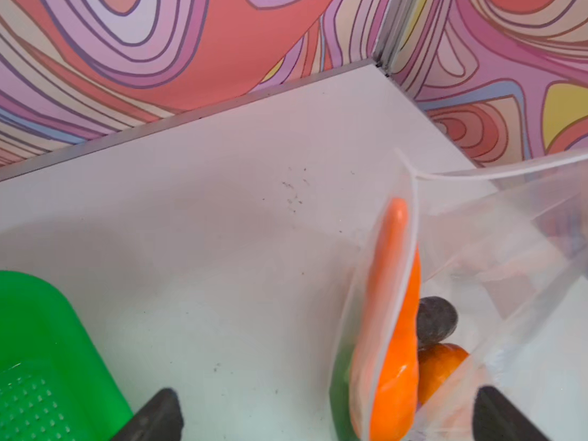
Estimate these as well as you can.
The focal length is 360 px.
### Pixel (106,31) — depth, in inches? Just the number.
16.8

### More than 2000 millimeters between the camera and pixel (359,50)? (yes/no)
no

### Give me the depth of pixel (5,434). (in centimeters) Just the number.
32.0

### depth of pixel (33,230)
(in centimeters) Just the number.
41.9

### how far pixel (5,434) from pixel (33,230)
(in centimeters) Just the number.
18.7

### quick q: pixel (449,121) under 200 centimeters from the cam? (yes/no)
yes

